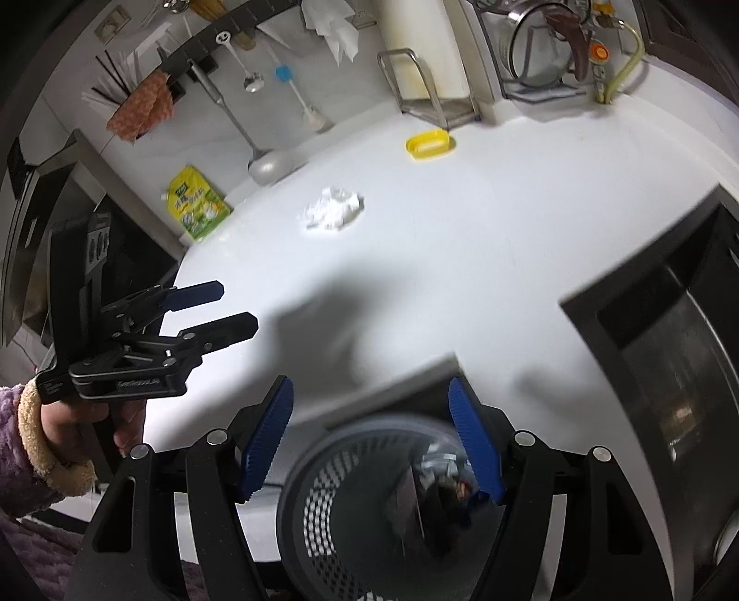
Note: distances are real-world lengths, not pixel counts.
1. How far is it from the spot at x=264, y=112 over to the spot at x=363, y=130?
23.7 centimeters
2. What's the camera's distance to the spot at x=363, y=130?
56.7 centimeters
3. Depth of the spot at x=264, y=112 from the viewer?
48.0 centimeters
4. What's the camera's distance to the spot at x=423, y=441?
30.1 centimeters
